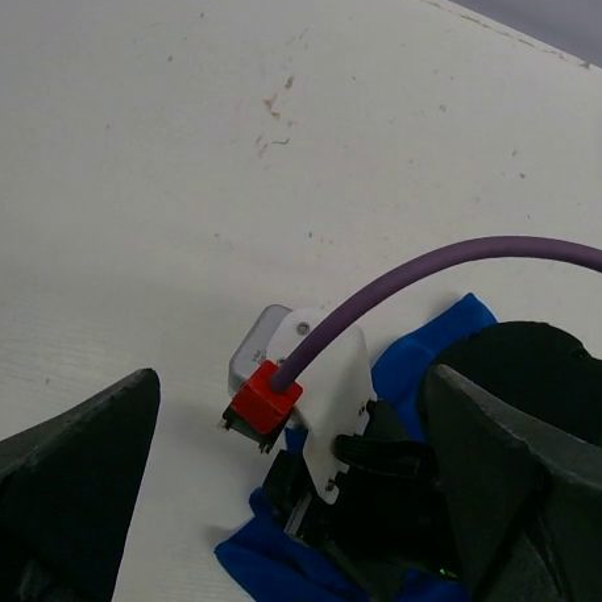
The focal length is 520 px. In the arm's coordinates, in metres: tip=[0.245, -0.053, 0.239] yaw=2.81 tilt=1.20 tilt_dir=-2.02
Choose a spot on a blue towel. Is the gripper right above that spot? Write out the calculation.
Blue towel: pixel (277, 569)
Going straight down, the gripper lands at: (269, 392)
Offset right in the picture ~ 0.043 m
Offset up in the picture ~ -0.084 m
Picture right, in the arm's axes = (cos(yaw), sin(yaw)) = (cos(2.81), sin(2.81)) = (-0.946, 0.326)
Picture up, in the arm's axes = (-sin(yaw), cos(yaw)) = (-0.326, -0.946)
Move = offset right * picture right + offset up * picture up = 0.043 * (-0.946, 0.326) + (-0.084) * (-0.326, -0.946) = (-0.013, 0.093) m
New position = tip + move = (0.245, -0.053) + (-0.013, 0.093) = (0.232, 0.040) m
Distance to move = sqrt((-0.013)**2 + 0.093**2) = 0.094 m
Lined up (within 0.02 m)? 0.094 >= 0.02, so no
